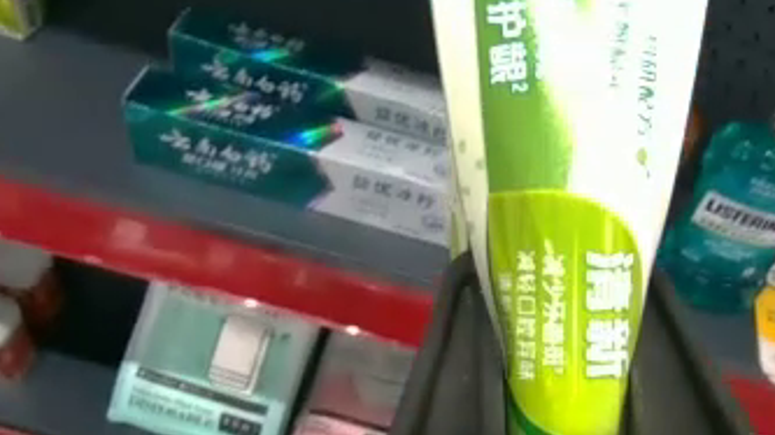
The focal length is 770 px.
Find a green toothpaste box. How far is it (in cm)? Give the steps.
Position in the image: (289, 154)
Endpoints: (277, 202), (302, 107)
Size in the image = sqrt((302 - 277)^2 + (202 - 107)^2) = 98 px
Physical size: about 6.2 cm
Distance = focal length * physical size / size in the image = 770 * 6.2 / 98 = 48.7 cm
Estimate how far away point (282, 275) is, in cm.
47.8
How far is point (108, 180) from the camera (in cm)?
48.5
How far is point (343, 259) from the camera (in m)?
0.482
